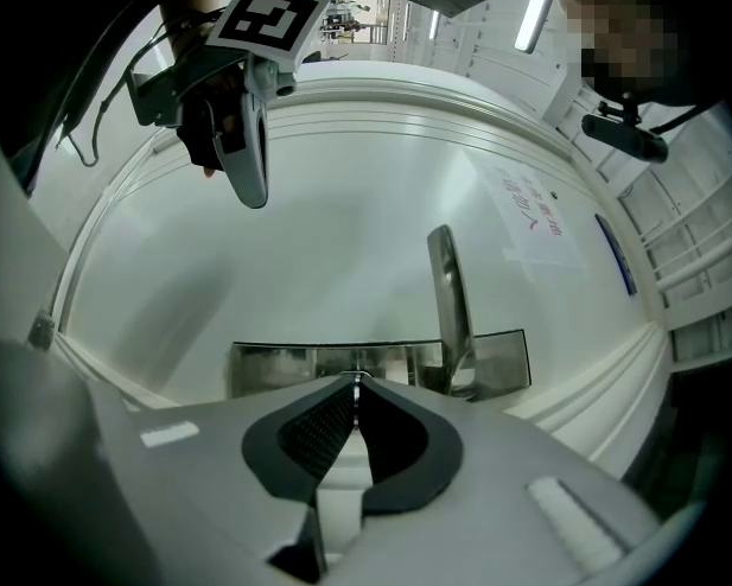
Q1. How far back from the lens is the spot at (457, 286)? Answer in a sentence.
A1. From the lens, the spot at (457, 286) is about 11.9 cm away.

Q2. How far is the spot at (485, 307) from where the picture was taken? Answer in a sentence.
A2. Relative to the camera, the spot at (485, 307) sits at a depth of 18.9 cm.

Q3. So how far away from us is the spot at (292, 364) in this picture? Answer in a sentence.
A3. The scene depth at the spot at (292, 364) is 15.7 cm.

Q4. Find the distance between the spot at (281, 365) and the camera. Answer in a sentence.
A4. The image puts the spot at (281, 365) at a depth of 15.6 cm.

Q5. From where this photo was taken, how far away is the spot at (357, 190)? Answer in a sentence.
A5. The spot at (357, 190) sits 24.2 cm from the camera.

Q6. In this photo, does the spot at (513, 396) lie less than 8 cm from the point the shot was taken from?
A6. No.

Q7. What is the distance between the spot at (457, 286) and the spot at (485, 307), measured point to point? Answer in a sentence.
A7. The distance from the spot at (457, 286) to the spot at (485, 307) is 10.6 cm.

Q8. distance from camera to the spot at (220, 400)? Answer in a sentence.
A8. The spot at (220, 400) is at a depth of 14.2 cm.

